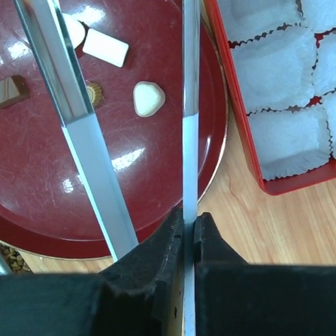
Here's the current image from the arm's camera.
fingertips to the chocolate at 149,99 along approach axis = 0.166 m
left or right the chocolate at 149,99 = left
